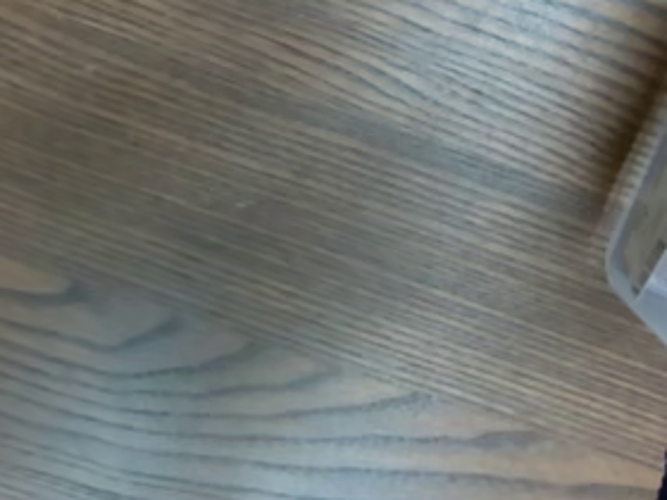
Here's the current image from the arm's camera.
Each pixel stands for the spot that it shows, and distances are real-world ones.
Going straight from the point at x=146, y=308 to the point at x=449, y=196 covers 11.7 cm.
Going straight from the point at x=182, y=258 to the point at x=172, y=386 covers 5.1 cm.
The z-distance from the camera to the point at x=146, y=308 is 28.6 cm.
